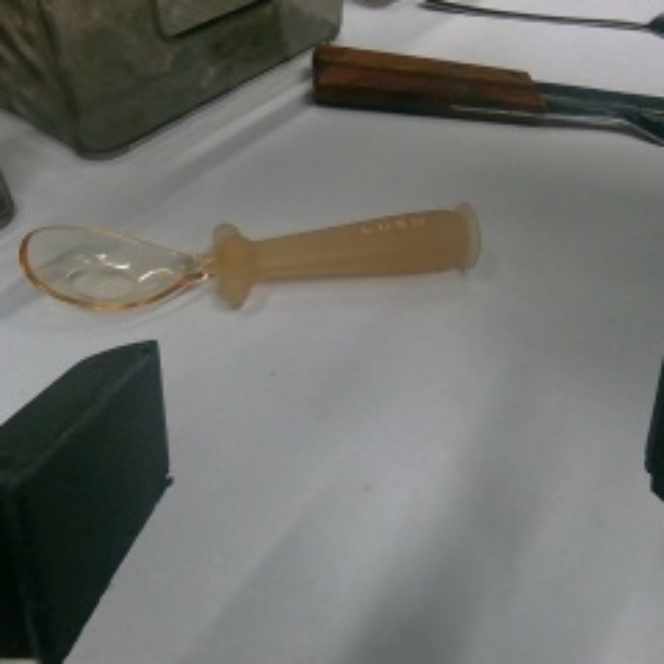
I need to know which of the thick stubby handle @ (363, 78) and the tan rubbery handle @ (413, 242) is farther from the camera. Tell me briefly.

I think the thick stubby handle.

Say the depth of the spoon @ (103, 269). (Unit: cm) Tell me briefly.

17.9 cm.

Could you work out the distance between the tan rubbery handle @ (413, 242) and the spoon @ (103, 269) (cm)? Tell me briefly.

I get 9.4 cm.

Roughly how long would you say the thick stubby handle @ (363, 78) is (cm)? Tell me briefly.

9.7 cm.

